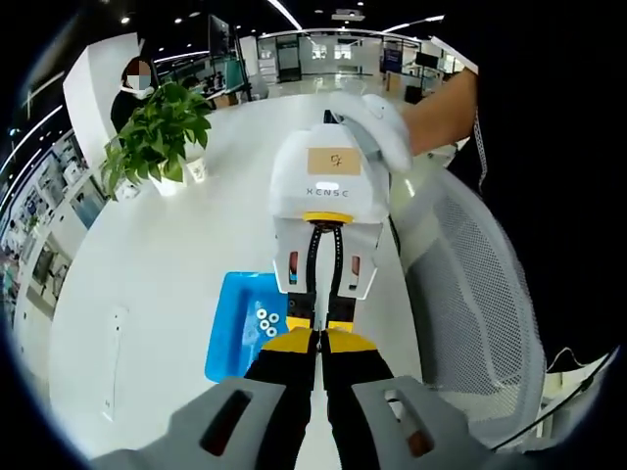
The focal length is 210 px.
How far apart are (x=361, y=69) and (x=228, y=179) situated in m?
6.014

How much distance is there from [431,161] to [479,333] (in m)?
2.286

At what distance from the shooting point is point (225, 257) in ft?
1.235

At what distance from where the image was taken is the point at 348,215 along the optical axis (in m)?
0.103

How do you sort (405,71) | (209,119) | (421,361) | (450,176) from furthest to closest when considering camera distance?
(405,71)
(209,119)
(450,176)
(421,361)

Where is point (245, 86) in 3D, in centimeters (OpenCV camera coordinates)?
(-58.2, -121.8, 128.4)

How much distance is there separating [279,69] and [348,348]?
6.421 metres

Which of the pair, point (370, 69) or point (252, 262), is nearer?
point (252, 262)

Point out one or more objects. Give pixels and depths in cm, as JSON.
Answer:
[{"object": "blue container", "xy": [227, 347], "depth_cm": 25.4}]

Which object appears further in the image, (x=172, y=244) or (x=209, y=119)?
(x=209, y=119)

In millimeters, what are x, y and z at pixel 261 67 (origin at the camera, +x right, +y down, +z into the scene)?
(-1527, -4626, 4085)

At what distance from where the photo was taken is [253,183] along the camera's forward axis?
530mm

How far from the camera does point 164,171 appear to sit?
425 mm

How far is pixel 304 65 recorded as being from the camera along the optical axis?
13.879ft

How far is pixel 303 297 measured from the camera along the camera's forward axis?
0.161 m

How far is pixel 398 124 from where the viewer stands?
92 mm

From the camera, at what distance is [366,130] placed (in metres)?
0.097

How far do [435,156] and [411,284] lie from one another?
2335 mm
